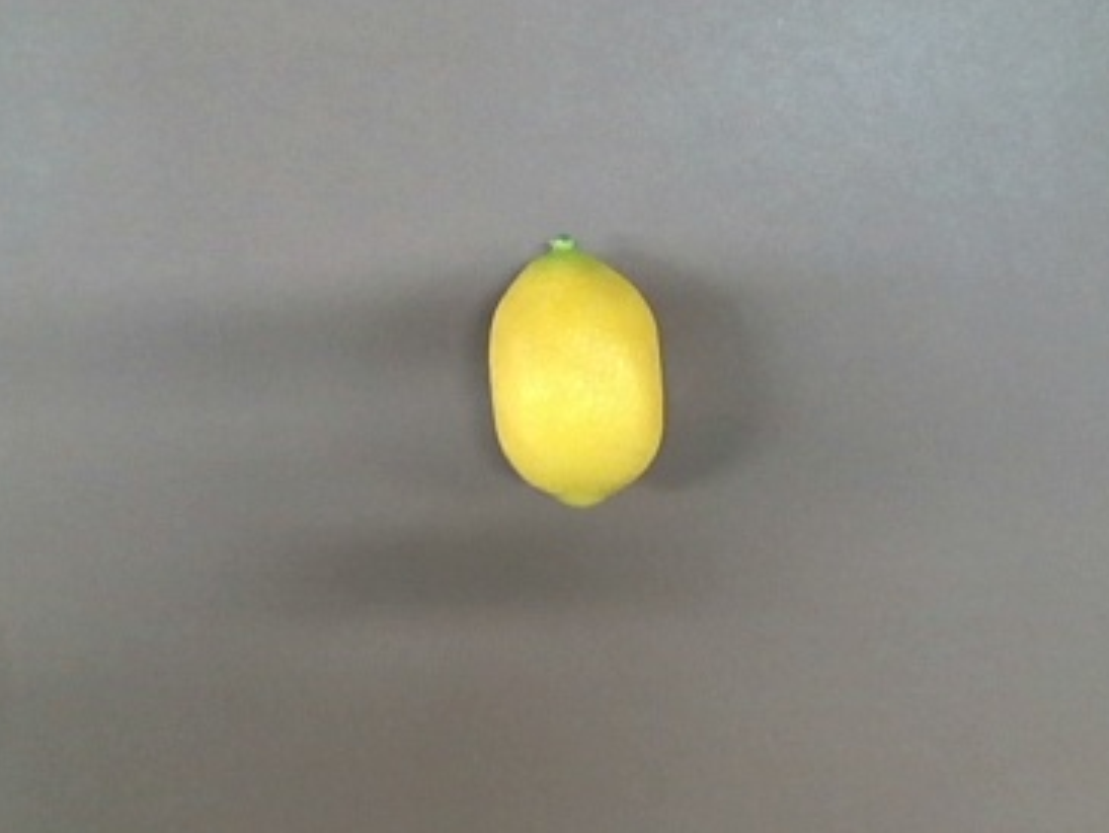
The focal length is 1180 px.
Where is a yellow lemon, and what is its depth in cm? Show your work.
Pixel: (578, 348)
Endpoints: (575, 244), (575, 506)
Apparent span = 506 − 244 = 262 px
True span ≈ 8.9 cm
Distance from the camera = focal length × true span ÷ apparent span = 1180 × 8.9 ÷ 262 = 40.1 cm
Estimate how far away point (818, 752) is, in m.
0.466
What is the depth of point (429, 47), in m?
0.419
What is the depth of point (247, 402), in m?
0.463
